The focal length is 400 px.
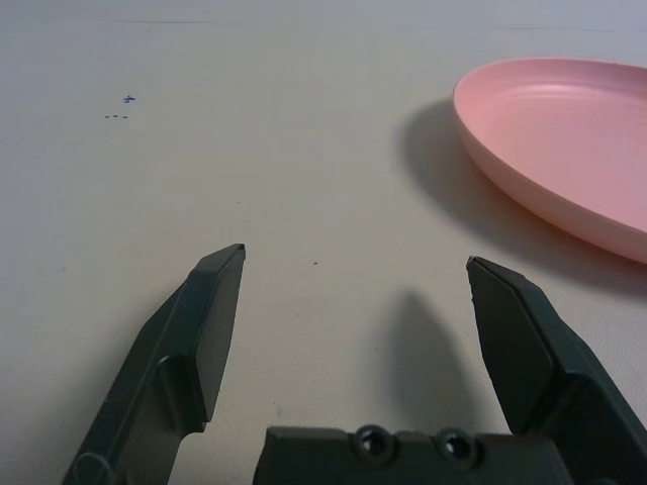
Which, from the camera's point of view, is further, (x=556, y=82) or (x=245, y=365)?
(x=556, y=82)

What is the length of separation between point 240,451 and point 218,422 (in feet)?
0.035

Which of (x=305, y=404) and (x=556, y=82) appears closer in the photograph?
(x=305, y=404)

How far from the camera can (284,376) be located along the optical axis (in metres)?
0.130

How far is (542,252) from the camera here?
168 mm

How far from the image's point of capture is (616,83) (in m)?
0.248

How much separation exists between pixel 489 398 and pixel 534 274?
6.1cm

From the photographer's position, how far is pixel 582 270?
6.36 inches

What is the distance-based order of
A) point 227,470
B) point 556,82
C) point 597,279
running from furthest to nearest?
point 556,82, point 597,279, point 227,470

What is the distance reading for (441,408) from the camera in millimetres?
123

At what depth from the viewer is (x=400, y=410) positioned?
122mm

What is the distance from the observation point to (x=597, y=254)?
0.168 m

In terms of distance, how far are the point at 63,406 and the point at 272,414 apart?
0.210 ft

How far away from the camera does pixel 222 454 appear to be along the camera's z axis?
11.4cm

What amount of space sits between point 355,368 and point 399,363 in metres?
0.015

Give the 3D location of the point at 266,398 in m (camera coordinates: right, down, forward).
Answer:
(-0.018, 0.048, 0.125)

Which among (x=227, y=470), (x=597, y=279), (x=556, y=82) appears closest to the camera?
(x=227, y=470)

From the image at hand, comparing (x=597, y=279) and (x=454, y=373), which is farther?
(x=597, y=279)

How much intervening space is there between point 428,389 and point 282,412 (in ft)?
0.152

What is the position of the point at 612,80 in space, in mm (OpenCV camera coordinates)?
(180, -103, 248)

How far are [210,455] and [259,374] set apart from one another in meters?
0.027

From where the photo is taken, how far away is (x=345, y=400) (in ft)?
0.408

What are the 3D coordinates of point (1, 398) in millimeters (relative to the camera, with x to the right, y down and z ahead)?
(-100, 48, 123)
